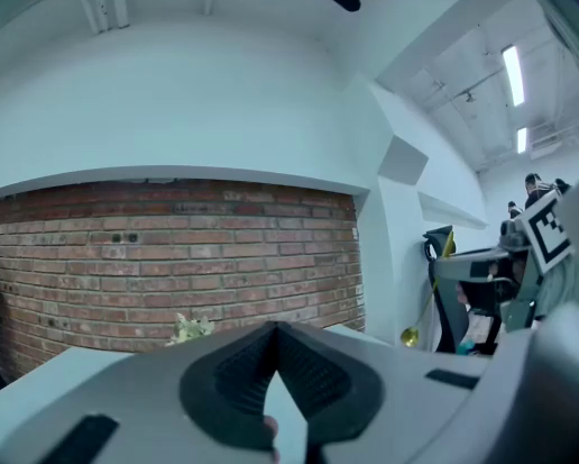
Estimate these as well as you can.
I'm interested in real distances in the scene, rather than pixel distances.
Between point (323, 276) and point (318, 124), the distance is 29.7in.
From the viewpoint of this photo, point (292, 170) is 25.5in away.
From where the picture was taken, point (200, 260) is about 22.6in away.
